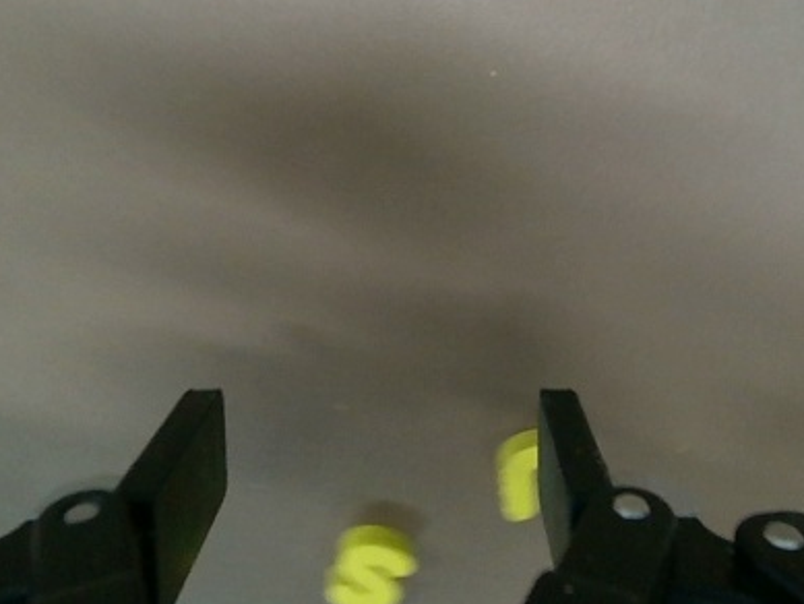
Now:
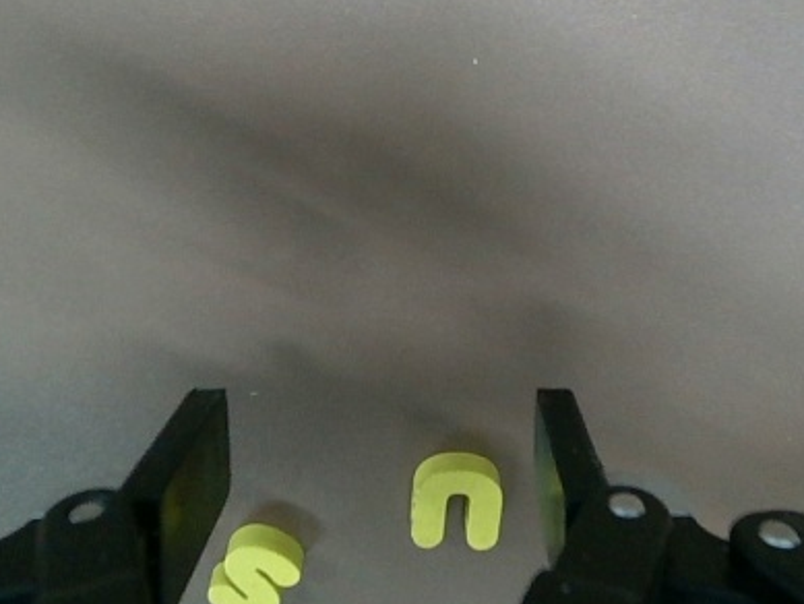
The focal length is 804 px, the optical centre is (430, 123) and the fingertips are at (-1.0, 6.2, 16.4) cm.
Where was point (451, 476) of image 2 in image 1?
[530, 452]
